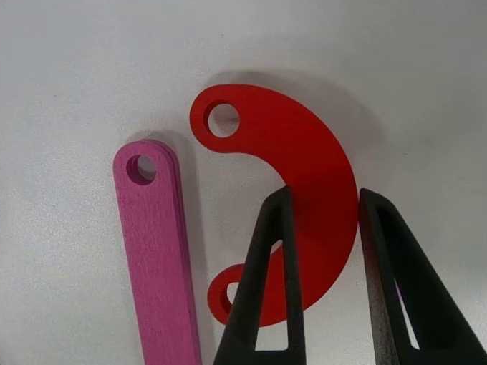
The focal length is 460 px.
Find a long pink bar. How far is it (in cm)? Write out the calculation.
Location: (150, 202)
Edge pixels: (135, 309), (193, 301)
Apparent size = √((193 - 135)² + (309 - 301)²) = 59 px
Physical size ≈ 1.9 cm
Depth = focal length × physical size / apparent size = 460 × 1.9 / 59 = 14.8 cm
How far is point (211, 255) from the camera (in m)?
0.151
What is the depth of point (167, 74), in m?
0.136
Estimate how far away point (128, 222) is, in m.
0.143
